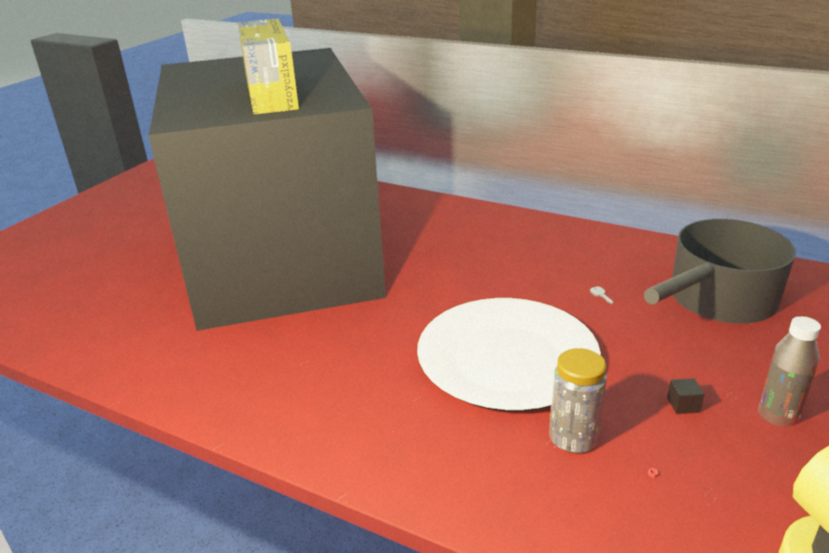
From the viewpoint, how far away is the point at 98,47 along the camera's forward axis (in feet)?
6.49

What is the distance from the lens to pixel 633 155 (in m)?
1.39

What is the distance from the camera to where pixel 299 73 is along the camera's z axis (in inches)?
46.53

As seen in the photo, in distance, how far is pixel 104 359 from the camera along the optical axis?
41.96 inches

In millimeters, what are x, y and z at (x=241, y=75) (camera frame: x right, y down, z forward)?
(-291, -338, 1187)

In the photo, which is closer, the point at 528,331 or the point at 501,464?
the point at 501,464

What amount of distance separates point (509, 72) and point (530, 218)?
0.30 m

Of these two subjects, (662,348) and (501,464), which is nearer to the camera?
(501,464)

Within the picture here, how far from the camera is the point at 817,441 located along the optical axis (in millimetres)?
866

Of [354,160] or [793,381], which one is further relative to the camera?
[354,160]

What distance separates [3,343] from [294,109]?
1.945 feet

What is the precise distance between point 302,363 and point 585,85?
2.551 feet

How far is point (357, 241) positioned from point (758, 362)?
0.61 metres

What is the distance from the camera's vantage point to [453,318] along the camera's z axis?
3.582 ft

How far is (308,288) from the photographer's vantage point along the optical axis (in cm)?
113.2

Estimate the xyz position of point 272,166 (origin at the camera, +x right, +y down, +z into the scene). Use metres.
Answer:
(-0.204, -0.158, 1.015)

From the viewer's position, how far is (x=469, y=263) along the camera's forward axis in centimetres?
126.4
